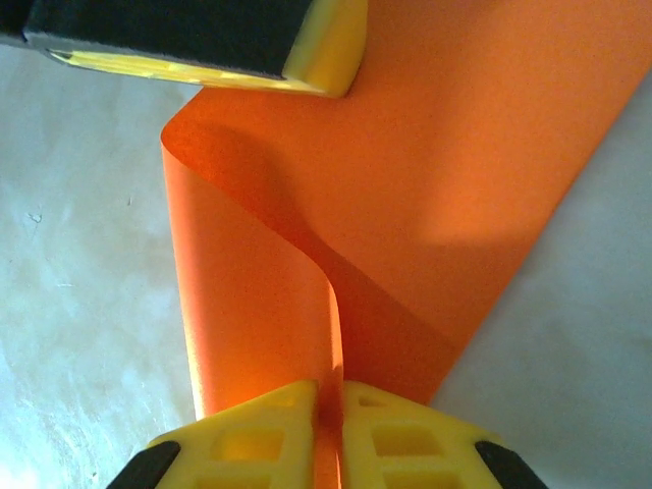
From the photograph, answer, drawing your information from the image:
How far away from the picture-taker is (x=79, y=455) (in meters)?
0.129

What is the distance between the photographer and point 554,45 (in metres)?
0.084

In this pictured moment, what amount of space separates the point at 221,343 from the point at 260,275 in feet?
0.071

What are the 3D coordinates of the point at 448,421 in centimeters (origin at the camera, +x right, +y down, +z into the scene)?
(2.2, 3.0, 7.0)

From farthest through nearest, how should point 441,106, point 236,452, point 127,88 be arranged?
1. point 127,88
2. point 441,106
3. point 236,452

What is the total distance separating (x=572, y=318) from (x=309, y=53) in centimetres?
7.4

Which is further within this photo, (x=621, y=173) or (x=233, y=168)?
(x=233, y=168)

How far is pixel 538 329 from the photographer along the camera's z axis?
0.084 metres

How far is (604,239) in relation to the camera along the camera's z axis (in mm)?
81

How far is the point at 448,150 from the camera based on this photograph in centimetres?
9.0

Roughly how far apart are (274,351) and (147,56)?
0.071m

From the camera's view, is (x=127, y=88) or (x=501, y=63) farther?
(x=127, y=88)

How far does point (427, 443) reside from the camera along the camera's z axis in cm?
7.0

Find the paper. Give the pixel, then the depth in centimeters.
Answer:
(306,265), 10.1 centimeters

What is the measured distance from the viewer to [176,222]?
11.8 cm

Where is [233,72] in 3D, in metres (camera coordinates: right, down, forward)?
(-0.015, -0.030, 0.067)

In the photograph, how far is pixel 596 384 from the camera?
0.079 m

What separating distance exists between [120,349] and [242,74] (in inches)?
3.93
